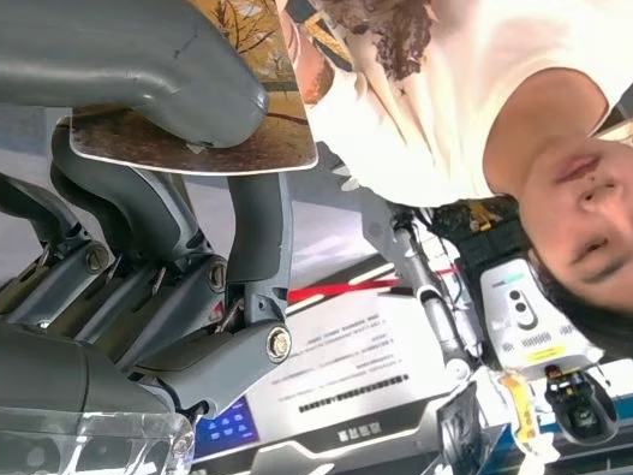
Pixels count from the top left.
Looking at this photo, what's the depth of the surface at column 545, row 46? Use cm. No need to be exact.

roughly 68 cm

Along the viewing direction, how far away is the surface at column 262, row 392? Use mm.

roughly 5832 mm

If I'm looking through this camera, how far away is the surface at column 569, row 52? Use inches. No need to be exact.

roughly 27 in

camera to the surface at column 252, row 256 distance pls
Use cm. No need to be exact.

roughly 14 cm

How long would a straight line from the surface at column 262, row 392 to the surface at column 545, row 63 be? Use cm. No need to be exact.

roughly 559 cm

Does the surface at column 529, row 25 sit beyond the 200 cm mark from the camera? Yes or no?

no

